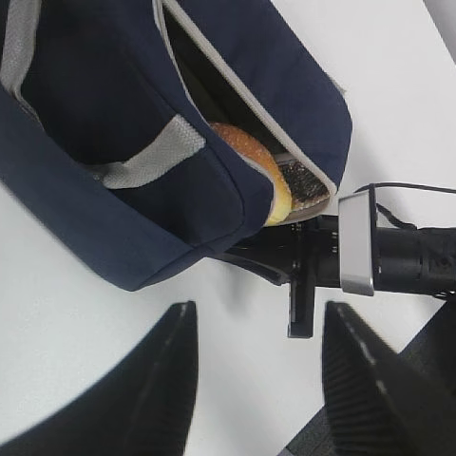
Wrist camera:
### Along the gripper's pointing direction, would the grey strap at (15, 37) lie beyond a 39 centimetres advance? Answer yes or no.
No

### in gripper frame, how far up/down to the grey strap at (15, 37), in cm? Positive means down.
-7.3

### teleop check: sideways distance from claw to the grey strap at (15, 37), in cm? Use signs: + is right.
-12.6

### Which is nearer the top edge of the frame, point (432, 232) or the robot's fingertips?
Point (432, 232)

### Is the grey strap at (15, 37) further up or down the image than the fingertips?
Up

